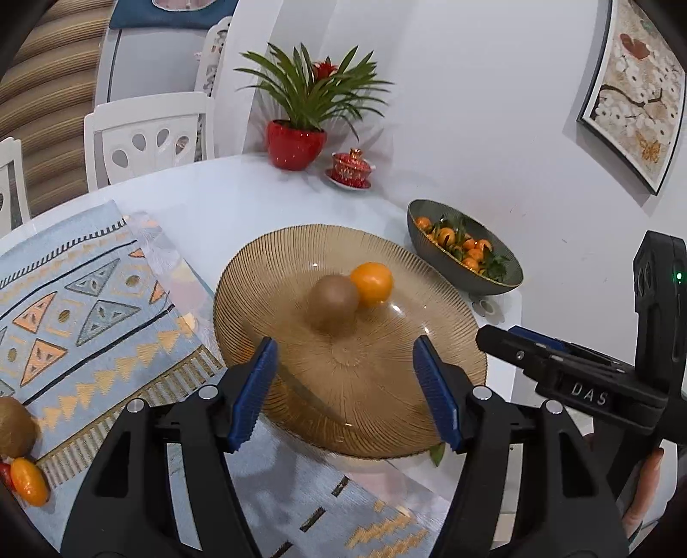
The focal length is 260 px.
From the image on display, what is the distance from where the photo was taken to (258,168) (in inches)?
23.00

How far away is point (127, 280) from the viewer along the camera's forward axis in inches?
8.96

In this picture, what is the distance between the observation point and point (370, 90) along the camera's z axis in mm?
561

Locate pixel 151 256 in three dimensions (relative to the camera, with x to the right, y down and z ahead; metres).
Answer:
(-0.237, -0.024, 0.265)

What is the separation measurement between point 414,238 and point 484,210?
0.244 meters

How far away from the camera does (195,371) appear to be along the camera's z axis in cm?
19.5

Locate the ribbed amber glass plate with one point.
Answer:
[266, 274]

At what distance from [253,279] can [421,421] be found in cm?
21.2

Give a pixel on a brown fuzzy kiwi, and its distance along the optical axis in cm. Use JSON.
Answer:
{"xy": [332, 302], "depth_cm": 26.8}

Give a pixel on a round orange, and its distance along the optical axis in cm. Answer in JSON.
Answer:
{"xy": [372, 283], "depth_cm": 29.6}

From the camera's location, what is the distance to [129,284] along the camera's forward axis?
0.736 ft

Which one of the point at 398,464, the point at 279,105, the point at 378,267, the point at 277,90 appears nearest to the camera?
the point at 398,464

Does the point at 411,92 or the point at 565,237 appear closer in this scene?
the point at 565,237

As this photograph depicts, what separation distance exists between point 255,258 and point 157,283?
12.1 cm

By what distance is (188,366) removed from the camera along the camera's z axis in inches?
7.68

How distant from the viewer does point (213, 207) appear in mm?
406

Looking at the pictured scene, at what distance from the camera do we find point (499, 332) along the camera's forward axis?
0.475 feet

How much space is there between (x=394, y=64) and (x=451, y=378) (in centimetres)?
70.2

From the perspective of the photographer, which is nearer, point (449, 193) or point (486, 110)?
point (486, 110)

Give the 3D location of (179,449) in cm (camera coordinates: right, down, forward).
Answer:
(-12.6, 13.4, 14.1)
